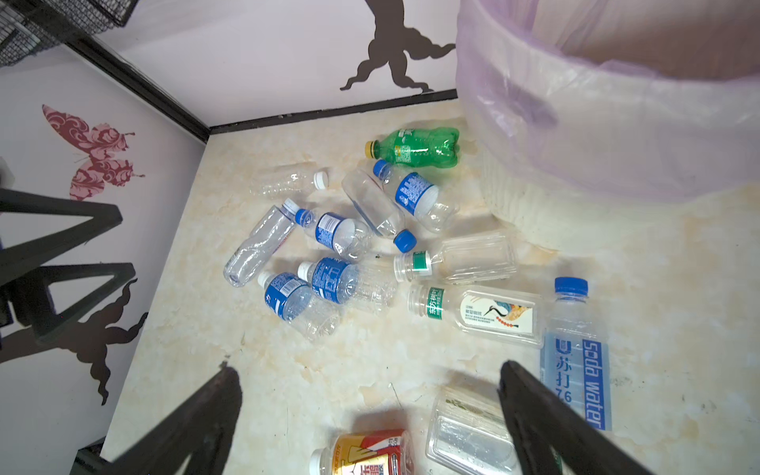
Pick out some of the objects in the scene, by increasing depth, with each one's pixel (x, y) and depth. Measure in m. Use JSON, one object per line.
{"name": "soda water bottle", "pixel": [574, 365], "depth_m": 0.277}
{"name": "clear plastic bottle", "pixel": [506, 316], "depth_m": 0.309}
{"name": "clear plastic bottle", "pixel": [388, 452], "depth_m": 0.313}
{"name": "clear plastic bottle", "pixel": [489, 255], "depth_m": 0.388}
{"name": "clear plastic bottle", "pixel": [432, 205], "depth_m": 0.390}
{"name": "clear plastic bottle", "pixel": [387, 221], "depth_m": 0.413}
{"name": "clear plastic bottle", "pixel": [291, 298], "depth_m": 0.417}
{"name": "green plastic bottle", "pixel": [438, 147], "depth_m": 0.419}
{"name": "soda water bottle", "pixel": [350, 238], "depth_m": 0.423}
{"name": "clear plastic bottle", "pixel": [372, 287], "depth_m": 0.440}
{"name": "clear plastic bottle", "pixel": [272, 230], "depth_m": 0.498}
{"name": "clear plastic bottle", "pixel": [300, 180], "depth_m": 0.569}

